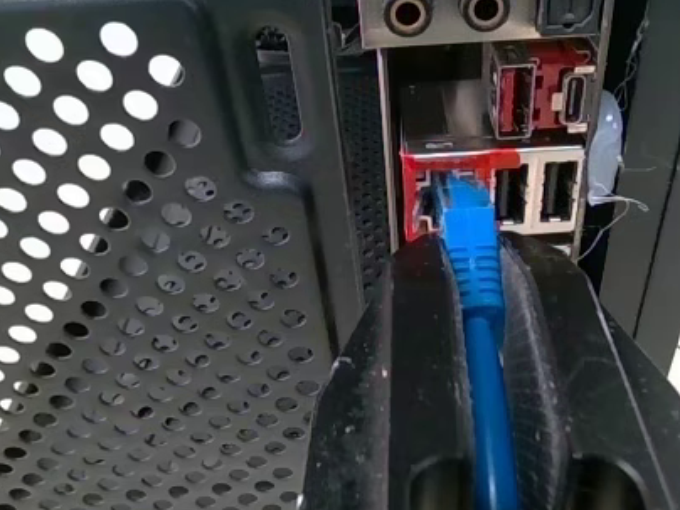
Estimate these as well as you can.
Judging by depth only, is point x=258, y=273 nearer to the viewer than point x=162, y=122?
A: No
B: Yes
-> A
Judge whether point x=229, y=196 lies more than 47 mm away from the camera.
A: Yes
B: No
-> A
Please tell me the depth of point x=658, y=275 as seen from the camera.
A: 126 mm
B: 61 mm
-> A
Between point x=32, y=51 and point x=408, y=352, which is at greater depth?
A: point x=32, y=51
B: point x=408, y=352
-> A
What's the distance from my viewpoint to point x=653, y=49?
A: 96 mm
B: 358 mm
C: 185 mm
-> A
How far would I have to move to get from point x=162, y=122 to point x=32, y=51 in a straight line?
A: 20 mm
B: 31 mm
C: 50 mm
-> A
Roughly how far is point x=653, y=49 from point x=408, y=352 in the actual scene?
A: 27 mm
B: 42 mm
C: 99 mm
D: 65 mm
-> D
